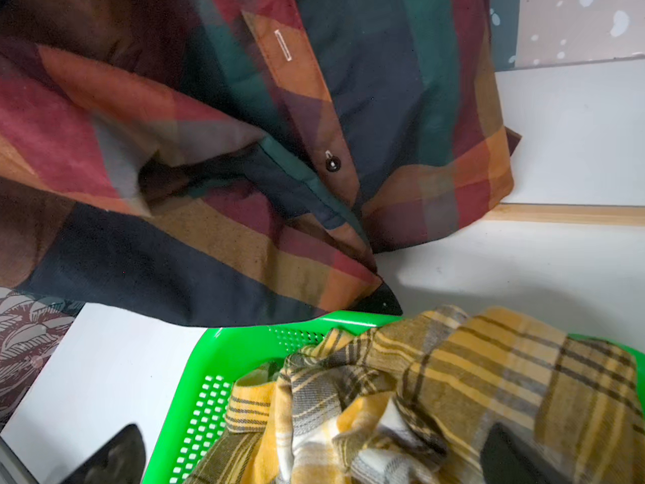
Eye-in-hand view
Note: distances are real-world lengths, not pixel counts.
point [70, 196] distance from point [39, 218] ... 0.03 m
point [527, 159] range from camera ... 0.41 m
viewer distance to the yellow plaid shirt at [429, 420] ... 0.20 m
